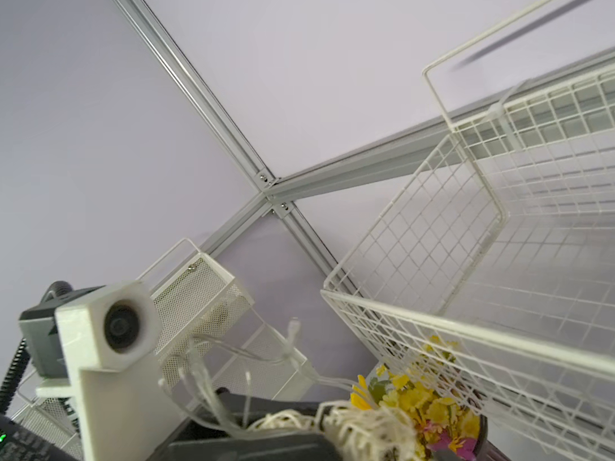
Question: What depth would a depth sensor at the camera report for the point at [4, 5]? Give it in cm.
Answer: 58.7

Question: The point at [90, 167] or the point at [250, 51], farther from camera?
Answer: point at [90, 167]

Question: which is nearer, the point at [402, 448] or the point at [334, 165]
Answer: point at [402, 448]

Question: depth from camera for the point at [484, 122]
Give it in cm.
Answer: 24.7

Question: What's the range from the camera to the point at [593, 46]? Give it in cm.
Answer: 20.0

Question: How long would a straight line from the point at [484, 122] to the point at [90, 167] be? Give it in cm.
Answer: 59.2

